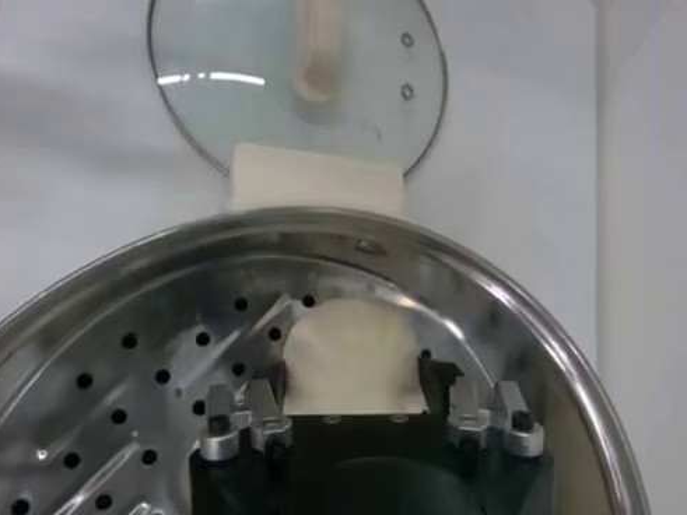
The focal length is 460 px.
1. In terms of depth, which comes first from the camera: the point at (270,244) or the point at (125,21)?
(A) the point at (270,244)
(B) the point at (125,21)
A
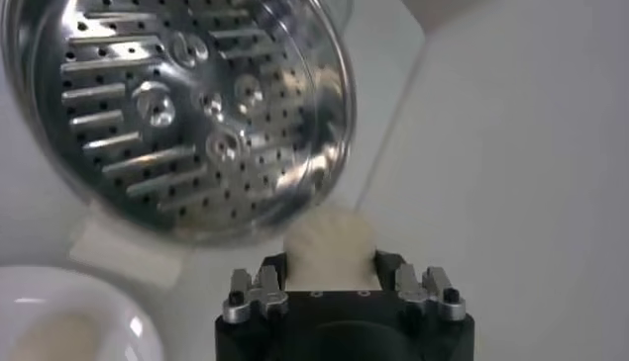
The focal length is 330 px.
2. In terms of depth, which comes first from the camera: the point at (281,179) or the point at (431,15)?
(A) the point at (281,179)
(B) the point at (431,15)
A
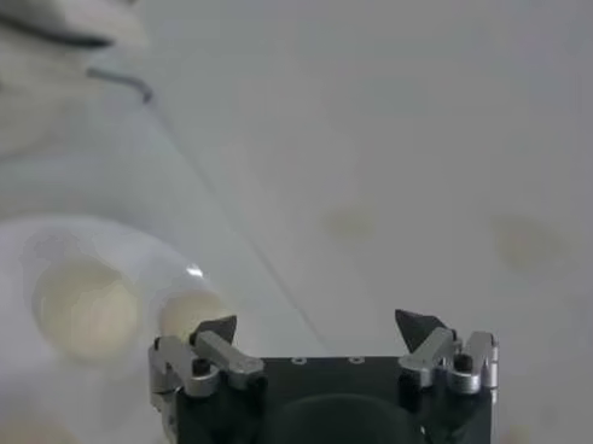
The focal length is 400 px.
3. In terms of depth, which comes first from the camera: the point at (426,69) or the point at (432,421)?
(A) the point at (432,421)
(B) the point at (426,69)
A
